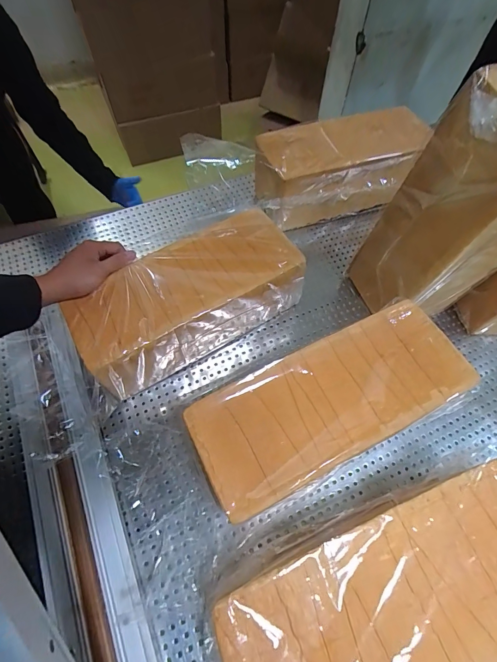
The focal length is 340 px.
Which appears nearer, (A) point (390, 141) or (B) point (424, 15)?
(A) point (390, 141)

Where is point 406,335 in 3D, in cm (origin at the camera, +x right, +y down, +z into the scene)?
(20.7, 0.6, 44.2)

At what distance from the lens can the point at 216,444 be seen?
387 millimetres

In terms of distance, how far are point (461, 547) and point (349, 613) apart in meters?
0.13

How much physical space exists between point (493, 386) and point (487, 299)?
5.69 inches

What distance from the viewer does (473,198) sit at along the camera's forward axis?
0.37 meters

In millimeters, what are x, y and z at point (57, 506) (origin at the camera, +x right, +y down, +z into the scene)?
(-249, 229, 440)

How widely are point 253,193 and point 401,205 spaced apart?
394 millimetres

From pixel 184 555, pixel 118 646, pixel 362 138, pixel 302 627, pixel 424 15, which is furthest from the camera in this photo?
pixel 424 15

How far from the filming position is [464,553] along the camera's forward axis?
0.33 m

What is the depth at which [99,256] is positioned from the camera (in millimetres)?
497

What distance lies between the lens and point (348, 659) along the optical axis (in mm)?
297

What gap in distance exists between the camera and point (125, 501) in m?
0.47

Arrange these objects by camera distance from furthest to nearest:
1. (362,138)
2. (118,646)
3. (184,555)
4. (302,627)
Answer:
(362,138) → (184,555) → (118,646) → (302,627)

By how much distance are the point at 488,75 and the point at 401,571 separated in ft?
1.59

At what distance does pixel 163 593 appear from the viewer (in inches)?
16.47

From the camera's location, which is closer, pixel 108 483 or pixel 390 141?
pixel 108 483

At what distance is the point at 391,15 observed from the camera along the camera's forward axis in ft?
3.44

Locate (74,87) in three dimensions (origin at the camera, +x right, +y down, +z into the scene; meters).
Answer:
(-1.027, -1.435, 1.985)

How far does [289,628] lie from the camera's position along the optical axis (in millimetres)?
308

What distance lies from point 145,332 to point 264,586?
12.46 inches

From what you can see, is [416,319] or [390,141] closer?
[416,319]

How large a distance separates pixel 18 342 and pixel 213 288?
326 millimetres
